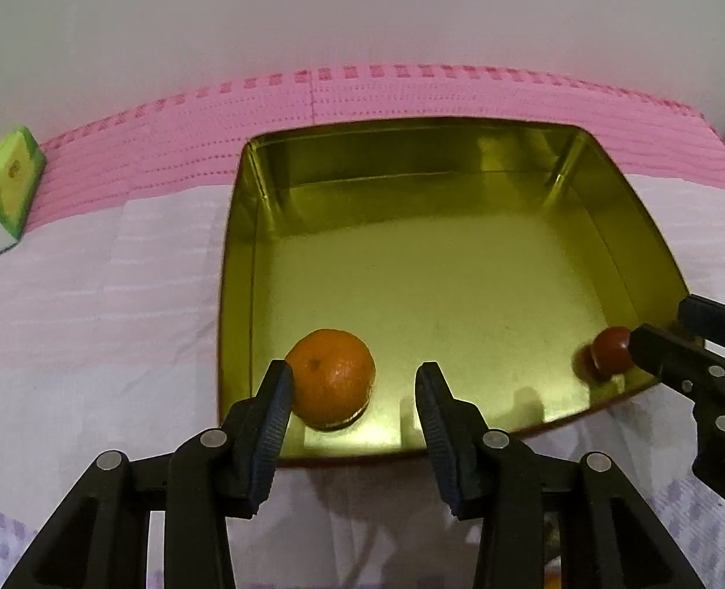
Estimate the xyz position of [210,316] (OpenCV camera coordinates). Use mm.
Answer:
(-85, 13, 189)

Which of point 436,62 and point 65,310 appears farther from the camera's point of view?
point 436,62

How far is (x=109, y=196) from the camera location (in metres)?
0.239

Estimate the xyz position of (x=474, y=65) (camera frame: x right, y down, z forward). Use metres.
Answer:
(0.123, -0.243, 0.316)

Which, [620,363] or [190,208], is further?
[190,208]

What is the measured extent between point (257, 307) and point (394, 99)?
222 millimetres

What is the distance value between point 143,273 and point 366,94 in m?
0.240

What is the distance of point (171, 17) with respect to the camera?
0.750 ft

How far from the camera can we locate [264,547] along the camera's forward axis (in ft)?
0.433

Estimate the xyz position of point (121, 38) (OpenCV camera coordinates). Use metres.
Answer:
(-0.241, -0.253, 0.229)

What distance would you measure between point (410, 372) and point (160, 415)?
0.434 feet

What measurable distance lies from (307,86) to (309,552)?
1.161 ft

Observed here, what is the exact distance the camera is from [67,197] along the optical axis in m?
0.243

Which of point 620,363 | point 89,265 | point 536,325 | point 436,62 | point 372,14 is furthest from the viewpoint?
point 436,62

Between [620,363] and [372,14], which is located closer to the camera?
[620,363]

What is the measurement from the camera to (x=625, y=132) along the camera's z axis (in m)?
0.281

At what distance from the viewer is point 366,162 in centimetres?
22.0

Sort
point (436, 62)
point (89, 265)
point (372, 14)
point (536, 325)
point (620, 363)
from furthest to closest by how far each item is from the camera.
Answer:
1. point (436, 62)
2. point (372, 14)
3. point (89, 265)
4. point (536, 325)
5. point (620, 363)

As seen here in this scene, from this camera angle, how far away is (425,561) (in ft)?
0.425

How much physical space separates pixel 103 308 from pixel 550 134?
0.321m

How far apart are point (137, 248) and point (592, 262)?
309 mm

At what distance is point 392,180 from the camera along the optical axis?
0.773 ft

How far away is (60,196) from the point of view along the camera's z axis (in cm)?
24.5
